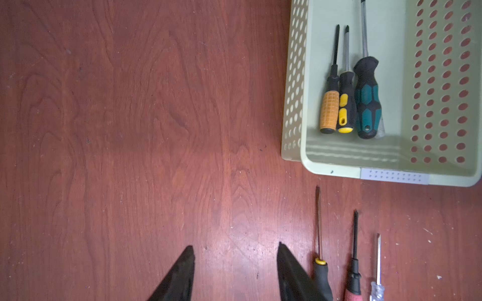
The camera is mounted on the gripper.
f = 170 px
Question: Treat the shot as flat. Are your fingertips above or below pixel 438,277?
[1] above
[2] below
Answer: 1

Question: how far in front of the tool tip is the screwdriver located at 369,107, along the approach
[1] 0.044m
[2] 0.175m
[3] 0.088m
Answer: 2

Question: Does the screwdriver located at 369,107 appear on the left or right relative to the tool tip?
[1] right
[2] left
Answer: 1

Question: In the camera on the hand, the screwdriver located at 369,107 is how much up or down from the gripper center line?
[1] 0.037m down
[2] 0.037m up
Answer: 2

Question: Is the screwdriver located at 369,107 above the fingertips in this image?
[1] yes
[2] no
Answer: 1

